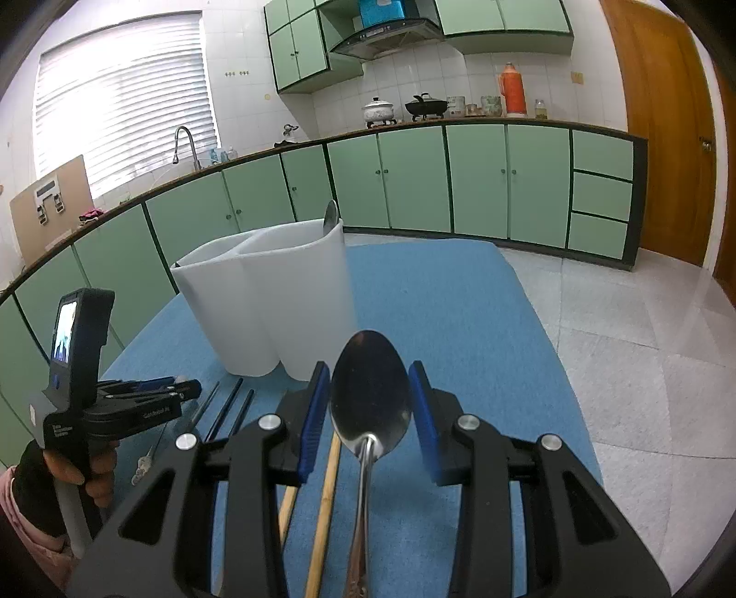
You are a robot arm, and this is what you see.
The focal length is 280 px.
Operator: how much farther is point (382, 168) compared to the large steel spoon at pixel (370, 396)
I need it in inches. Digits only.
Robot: 63.4
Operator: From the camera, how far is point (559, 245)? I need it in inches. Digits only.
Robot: 51.6
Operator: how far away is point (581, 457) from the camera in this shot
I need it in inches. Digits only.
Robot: 4.9
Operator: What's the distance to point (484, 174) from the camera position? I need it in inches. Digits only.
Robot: 53.9
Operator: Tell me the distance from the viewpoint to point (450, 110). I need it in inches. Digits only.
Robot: 53.0
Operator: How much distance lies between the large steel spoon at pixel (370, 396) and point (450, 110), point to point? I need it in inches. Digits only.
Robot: 69.7
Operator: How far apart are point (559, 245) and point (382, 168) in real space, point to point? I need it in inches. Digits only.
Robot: 47.5
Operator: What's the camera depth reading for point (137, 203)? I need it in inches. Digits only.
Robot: 37.0
